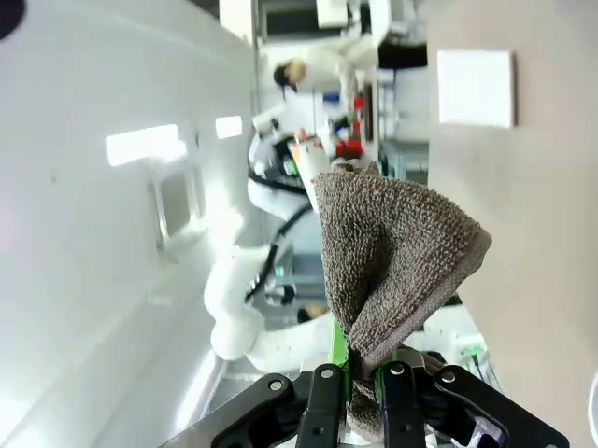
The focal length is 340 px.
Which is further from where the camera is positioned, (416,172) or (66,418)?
(416,172)

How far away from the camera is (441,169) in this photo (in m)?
0.751

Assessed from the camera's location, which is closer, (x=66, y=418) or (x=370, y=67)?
(x=66, y=418)

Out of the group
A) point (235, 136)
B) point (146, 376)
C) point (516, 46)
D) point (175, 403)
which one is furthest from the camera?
point (235, 136)

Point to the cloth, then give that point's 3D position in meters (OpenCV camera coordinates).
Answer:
(392, 253), at (0.032, 0.006, 0.108)

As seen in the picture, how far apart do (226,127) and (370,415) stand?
4260 millimetres

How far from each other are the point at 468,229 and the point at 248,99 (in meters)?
5.165

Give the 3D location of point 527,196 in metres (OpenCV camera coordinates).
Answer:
(0.299, -0.049, 0.364)

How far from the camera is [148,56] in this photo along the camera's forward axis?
2316 mm

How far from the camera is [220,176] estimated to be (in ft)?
12.825

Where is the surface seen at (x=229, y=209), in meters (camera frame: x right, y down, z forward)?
(-0.796, -0.308, 4.146)

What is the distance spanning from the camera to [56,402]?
1.396m

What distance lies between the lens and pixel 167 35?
100.57 inches

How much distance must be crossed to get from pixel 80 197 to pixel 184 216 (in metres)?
1.329

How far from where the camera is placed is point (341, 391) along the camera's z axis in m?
0.090

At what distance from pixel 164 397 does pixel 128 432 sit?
562 millimetres

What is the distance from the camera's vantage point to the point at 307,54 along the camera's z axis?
83.61 inches

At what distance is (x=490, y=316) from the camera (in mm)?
477
